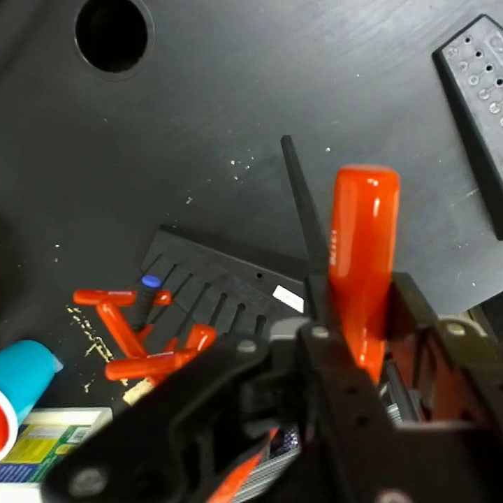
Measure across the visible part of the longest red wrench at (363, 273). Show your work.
Real span ≈ 2.0 cm
Endpoints: (328, 270), (391, 276)
Apparent span = sqrt((391 - 328)^2 + (276 - 270)^2) = 63 px
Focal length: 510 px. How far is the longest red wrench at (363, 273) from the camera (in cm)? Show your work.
Depth = focal length * real span / apparent span = 510 * 2.0 / 63 = 16.2 cm
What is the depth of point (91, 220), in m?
0.56
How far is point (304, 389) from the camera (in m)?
0.11
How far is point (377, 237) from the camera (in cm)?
15.9
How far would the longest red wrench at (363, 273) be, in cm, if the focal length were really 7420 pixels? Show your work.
Depth = focal length * real span / apparent span = 7420 * 2.0 / 63 = 235.6 cm
